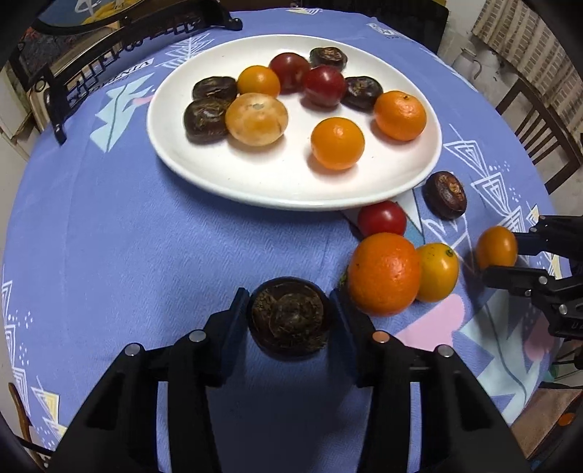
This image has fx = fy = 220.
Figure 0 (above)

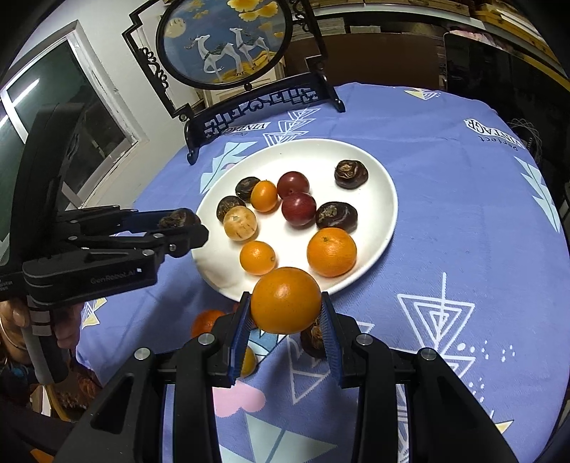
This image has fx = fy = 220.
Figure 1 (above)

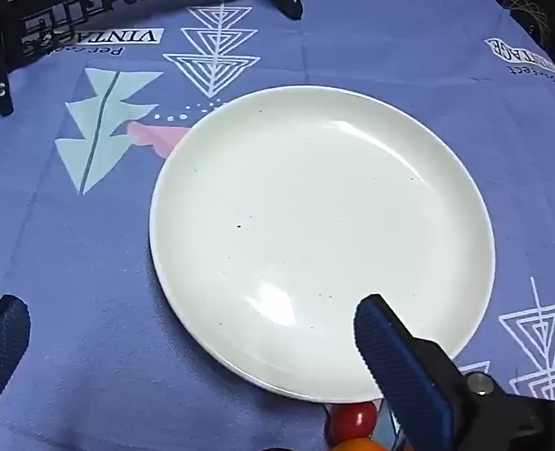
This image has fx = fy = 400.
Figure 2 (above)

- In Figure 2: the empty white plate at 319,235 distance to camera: 29.5 cm
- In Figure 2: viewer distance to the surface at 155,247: 24.1 cm
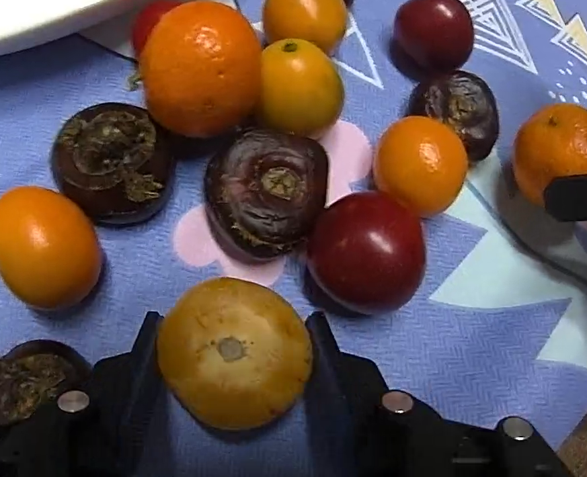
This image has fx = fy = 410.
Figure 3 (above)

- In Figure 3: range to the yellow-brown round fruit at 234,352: 9.7 cm
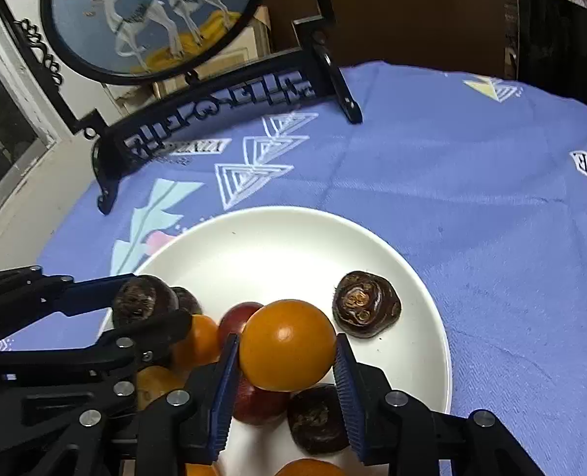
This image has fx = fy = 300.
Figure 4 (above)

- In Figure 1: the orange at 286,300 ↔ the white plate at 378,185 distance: 20.1 cm
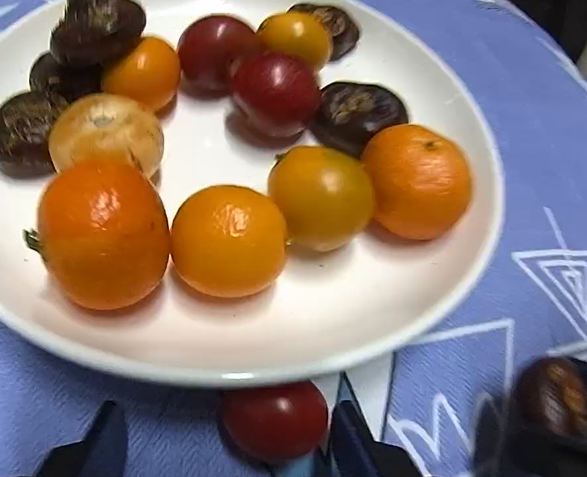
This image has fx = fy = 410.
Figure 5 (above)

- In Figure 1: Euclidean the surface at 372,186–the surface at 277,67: 112.6 cm
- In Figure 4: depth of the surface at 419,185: 26.4 cm
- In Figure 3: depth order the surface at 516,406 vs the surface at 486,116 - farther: the surface at 486,116
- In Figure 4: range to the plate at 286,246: 23.4 cm
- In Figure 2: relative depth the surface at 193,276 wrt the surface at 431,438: 18.5 cm
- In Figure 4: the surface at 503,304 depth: 17.3 cm
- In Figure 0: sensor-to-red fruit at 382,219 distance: 12.2 cm
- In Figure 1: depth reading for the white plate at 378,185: 23.9 cm
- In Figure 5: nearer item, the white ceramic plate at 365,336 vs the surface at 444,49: the white ceramic plate at 365,336
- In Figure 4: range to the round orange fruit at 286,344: 9.6 cm
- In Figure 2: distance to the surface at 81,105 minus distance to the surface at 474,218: 5.2 cm
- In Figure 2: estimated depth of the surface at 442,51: 45.5 cm
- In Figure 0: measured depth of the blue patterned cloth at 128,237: 13.2 cm
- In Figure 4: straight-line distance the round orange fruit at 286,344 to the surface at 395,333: 10.6 cm
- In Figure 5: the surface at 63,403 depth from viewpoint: 11.0 cm
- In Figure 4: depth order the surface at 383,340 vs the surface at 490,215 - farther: the surface at 490,215
